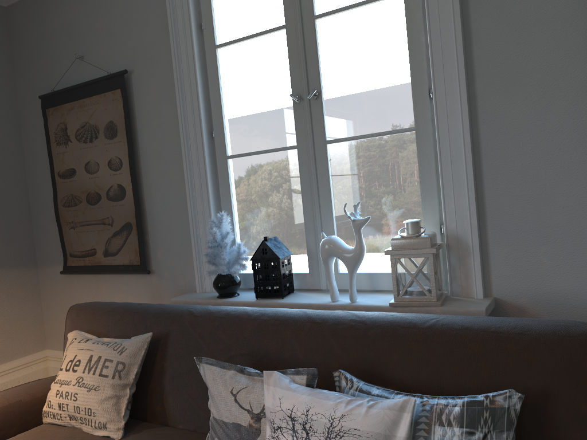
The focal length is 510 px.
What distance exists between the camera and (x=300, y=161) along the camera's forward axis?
2369 mm

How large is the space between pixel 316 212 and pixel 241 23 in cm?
100

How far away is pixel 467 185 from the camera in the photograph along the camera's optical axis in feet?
6.30

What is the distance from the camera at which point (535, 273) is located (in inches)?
73.3

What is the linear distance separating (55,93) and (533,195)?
2.72 m

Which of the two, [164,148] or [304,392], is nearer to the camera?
[304,392]

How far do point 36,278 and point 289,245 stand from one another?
1.99 meters

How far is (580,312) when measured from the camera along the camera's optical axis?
70.8 inches

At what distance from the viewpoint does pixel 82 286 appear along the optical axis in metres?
3.20

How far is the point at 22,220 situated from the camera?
132 inches

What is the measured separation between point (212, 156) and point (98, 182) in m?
0.81

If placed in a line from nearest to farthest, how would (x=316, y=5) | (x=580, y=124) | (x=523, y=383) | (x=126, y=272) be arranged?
(x=523, y=383) → (x=580, y=124) → (x=316, y=5) → (x=126, y=272)

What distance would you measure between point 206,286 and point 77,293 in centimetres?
110

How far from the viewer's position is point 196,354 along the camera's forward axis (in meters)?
1.90

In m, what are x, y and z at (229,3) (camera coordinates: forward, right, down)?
(2.50, -0.31, -1.05)

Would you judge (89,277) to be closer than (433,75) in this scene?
No

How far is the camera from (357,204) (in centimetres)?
209

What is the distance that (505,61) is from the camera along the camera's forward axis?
1.85m

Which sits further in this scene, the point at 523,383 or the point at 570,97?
the point at 570,97

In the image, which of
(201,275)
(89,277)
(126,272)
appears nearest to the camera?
(201,275)

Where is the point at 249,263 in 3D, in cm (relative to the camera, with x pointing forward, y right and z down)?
(258, -22, 24)

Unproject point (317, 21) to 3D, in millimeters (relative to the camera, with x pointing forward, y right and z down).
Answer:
(2270, 106, -872)

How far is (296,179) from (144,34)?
3.97 ft
